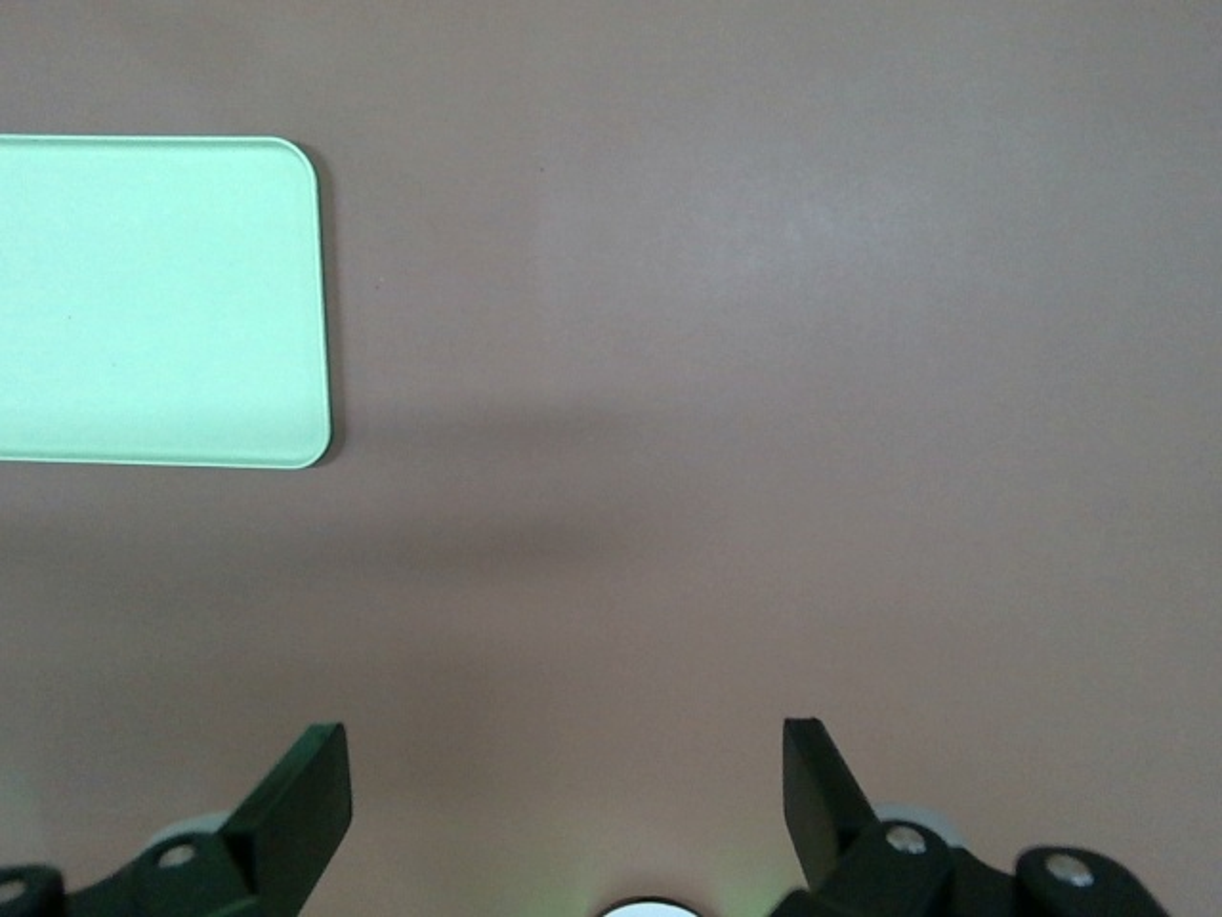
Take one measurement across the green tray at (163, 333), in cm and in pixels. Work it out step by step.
Real span ≈ 26.7 cm
Edge pixels: (165, 138), (165, 463)
Apparent span = 463 - 138 = 325 px
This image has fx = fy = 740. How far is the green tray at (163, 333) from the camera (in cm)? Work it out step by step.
Depth = focal length × real span / apparent span = 740 × 26.7 / 325 = 60.8 cm
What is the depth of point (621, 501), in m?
0.62
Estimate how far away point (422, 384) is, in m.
0.61
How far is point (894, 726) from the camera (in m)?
0.65
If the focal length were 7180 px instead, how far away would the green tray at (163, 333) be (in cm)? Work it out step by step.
Depth = focal length × real span / apparent span = 7180 × 26.7 / 325 = 589.9 cm
